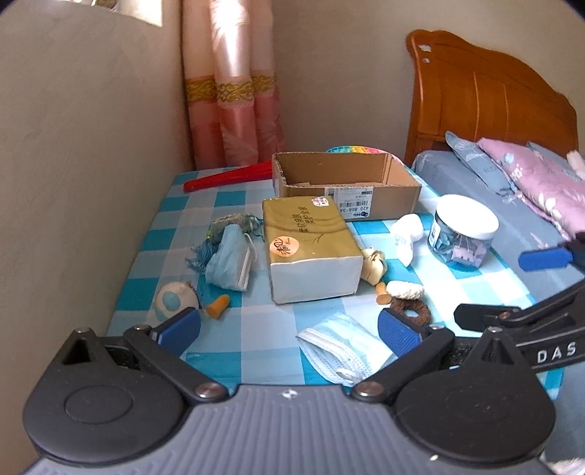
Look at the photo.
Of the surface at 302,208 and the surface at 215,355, the surface at 215,355 is lower.
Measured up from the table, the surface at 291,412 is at 17.0 cm.
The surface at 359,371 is 3.6 cm above the table.
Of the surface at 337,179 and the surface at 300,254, the surface at 300,254 is higher.
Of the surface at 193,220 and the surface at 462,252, the surface at 462,252 is higher.
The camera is 23.2 cm above the table.
